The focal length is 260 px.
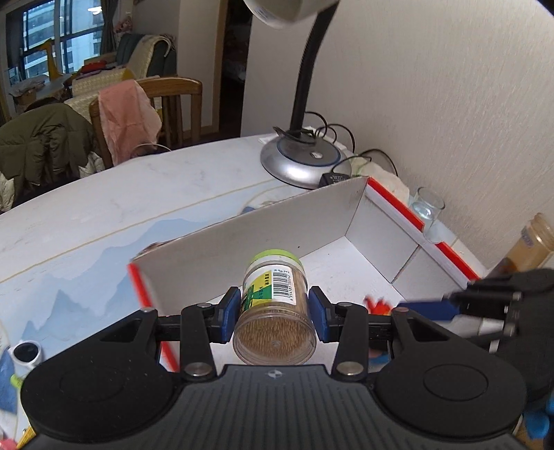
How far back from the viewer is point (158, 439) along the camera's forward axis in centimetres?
3.4

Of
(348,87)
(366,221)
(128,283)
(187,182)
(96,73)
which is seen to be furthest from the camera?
(96,73)

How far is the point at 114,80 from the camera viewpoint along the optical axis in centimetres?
170.8

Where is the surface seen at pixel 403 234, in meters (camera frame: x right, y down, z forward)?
(0.153, 0.005, 0.283)

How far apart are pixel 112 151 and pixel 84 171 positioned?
0.159 meters

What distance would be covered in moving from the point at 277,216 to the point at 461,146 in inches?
17.17

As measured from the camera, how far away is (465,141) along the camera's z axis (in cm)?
39.4

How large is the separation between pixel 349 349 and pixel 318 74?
2.469 feet

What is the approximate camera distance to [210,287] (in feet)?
0.852

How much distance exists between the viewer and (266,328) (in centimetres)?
11.9

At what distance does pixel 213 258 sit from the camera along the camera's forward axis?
0.234m

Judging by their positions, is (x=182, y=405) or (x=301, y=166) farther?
(x=301, y=166)

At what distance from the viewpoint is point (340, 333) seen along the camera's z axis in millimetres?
98

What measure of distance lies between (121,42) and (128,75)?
1.961 metres

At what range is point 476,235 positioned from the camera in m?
0.436

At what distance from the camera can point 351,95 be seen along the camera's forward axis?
584 mm

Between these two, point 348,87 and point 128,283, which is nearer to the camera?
point 128,283

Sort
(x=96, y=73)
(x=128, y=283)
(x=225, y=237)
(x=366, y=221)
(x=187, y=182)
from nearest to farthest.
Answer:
(x=225, y=237), (x=128, y=283), (x=366, y=221), (x=187, y=182), (x=96, y=73)

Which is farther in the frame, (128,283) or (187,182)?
(187,182)

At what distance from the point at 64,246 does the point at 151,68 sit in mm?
1720

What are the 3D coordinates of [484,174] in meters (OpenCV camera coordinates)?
(0.418, -0.111, 0.383)

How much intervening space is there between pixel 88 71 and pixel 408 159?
338.9 centimetres

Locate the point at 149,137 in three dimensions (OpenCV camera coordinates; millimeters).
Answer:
(-500, -372, 906)
